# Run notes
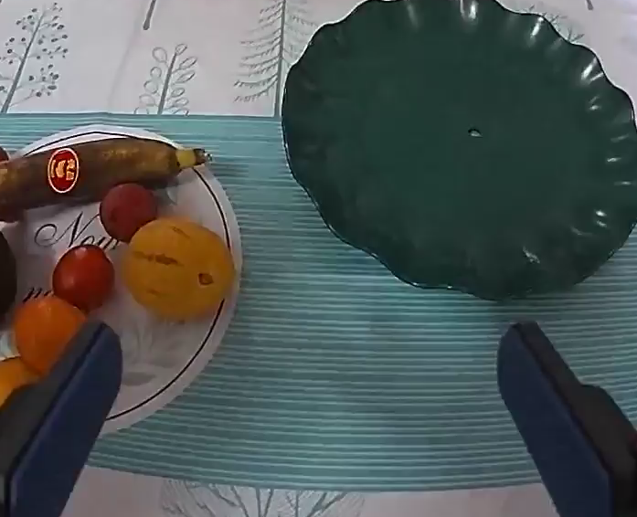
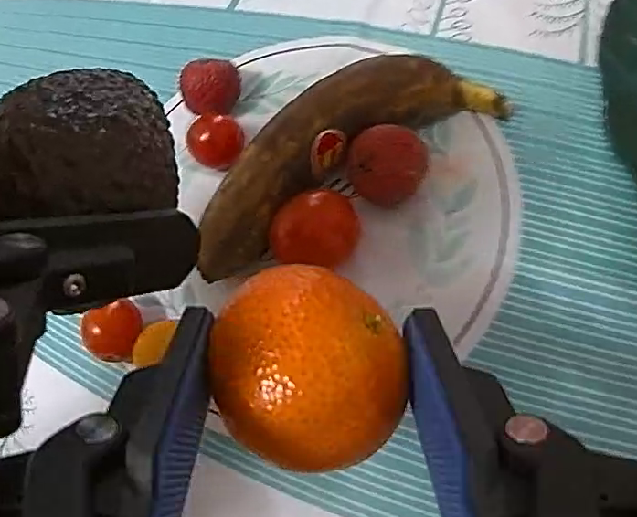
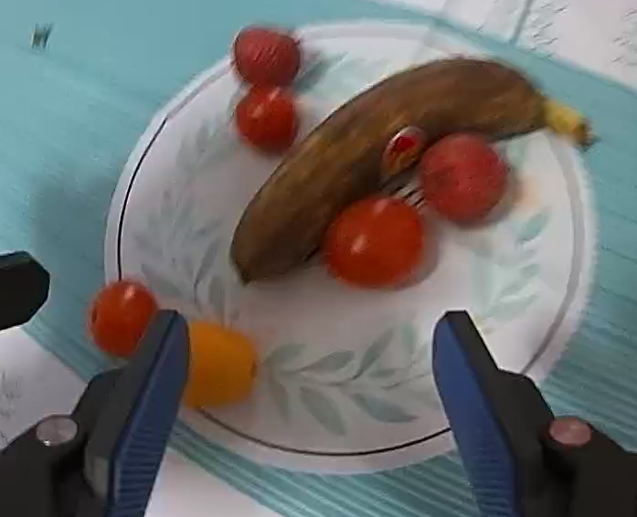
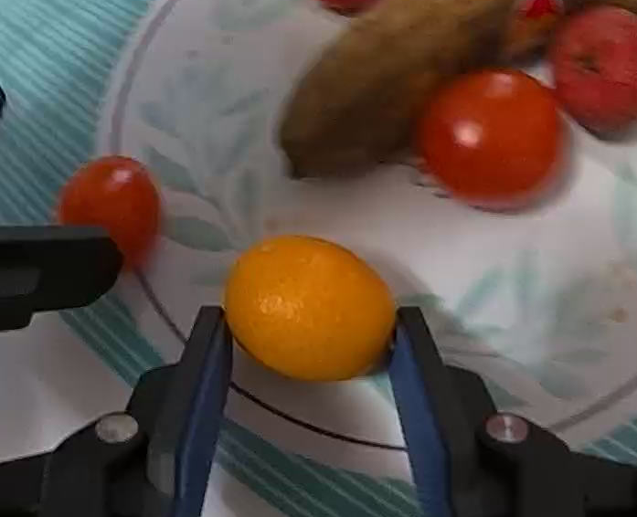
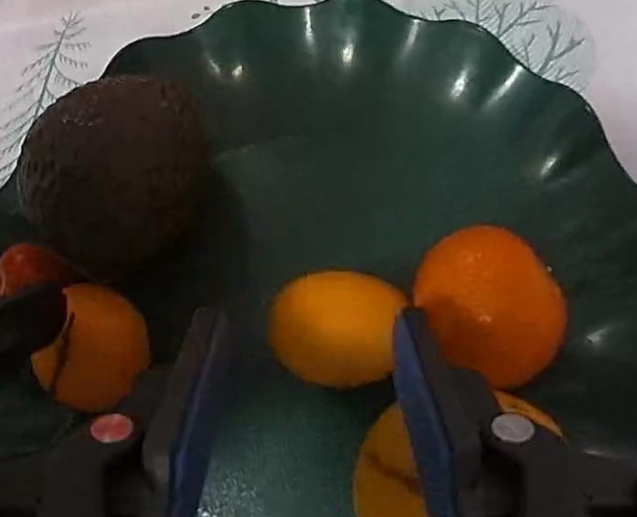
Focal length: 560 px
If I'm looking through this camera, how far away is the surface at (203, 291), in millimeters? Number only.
183
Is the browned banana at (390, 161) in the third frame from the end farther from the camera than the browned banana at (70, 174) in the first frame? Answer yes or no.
No.
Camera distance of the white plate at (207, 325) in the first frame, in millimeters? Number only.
296
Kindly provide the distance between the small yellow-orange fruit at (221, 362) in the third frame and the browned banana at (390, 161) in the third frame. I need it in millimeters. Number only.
94
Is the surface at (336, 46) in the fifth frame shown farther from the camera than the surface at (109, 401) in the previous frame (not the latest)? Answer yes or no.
Yes.
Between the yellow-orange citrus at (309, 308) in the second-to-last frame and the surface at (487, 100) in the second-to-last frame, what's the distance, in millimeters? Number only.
62
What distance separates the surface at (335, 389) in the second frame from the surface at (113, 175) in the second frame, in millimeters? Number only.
68
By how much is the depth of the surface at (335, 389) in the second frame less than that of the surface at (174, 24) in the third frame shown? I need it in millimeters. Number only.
177
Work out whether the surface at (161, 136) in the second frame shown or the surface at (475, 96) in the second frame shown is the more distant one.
surface at (475, 96) in the second frame shown
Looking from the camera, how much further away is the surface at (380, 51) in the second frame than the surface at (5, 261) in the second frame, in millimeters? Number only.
191
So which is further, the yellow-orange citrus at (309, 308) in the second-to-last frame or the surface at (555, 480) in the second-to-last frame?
yellow-orange citrus at (309, 308) in the second-to-last frame
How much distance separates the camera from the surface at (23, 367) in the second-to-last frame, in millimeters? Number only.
141
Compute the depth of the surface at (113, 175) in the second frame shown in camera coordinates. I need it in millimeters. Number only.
120
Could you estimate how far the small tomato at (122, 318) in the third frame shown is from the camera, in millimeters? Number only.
193
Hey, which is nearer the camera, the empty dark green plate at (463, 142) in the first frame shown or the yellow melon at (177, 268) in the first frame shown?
yellow melon
